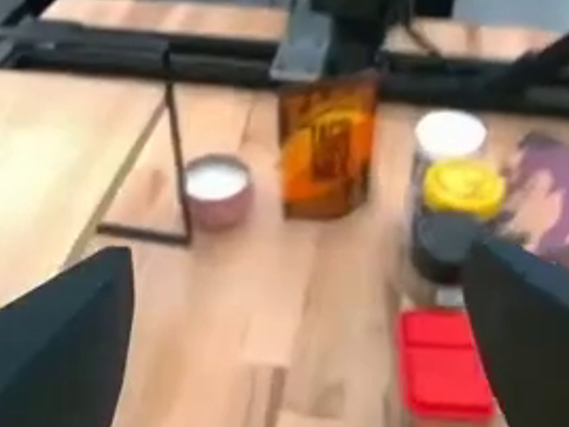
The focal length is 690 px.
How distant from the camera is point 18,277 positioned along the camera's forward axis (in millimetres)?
327

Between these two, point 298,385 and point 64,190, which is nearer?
point 64,190

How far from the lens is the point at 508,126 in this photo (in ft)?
2.15

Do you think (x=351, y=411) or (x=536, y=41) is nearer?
(x=351, y=411)

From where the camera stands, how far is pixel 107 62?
724mm

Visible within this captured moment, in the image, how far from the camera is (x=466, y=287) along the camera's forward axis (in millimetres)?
109

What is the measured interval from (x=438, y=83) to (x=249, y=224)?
0.25 metres

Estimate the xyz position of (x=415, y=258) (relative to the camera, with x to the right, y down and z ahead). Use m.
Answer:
(0.076, 0.025, 0.412)

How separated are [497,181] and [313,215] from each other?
0.553 ft

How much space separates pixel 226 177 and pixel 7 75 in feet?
0.61

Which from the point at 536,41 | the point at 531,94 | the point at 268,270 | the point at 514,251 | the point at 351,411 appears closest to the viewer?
the point at 514,251

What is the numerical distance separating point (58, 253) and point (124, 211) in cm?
23.8

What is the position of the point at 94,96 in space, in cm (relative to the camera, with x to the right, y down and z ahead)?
(-12.4, -7.6, 43.8)

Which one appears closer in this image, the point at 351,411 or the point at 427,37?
the point at 351,411

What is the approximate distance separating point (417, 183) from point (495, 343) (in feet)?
1.30

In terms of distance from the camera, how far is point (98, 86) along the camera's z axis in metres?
0.45

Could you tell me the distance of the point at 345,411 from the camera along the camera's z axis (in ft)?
1.46

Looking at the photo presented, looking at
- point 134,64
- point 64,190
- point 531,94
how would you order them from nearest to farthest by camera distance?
point 64,190 < point 531,94 < point 134,64

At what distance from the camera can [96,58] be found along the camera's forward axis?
2.393 feet

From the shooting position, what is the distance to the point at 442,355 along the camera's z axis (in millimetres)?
375

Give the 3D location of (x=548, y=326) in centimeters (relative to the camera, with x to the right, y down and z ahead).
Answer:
(3.1, 1.3, 8.5)

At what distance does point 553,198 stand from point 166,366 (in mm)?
337

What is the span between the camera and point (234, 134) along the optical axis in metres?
0.65
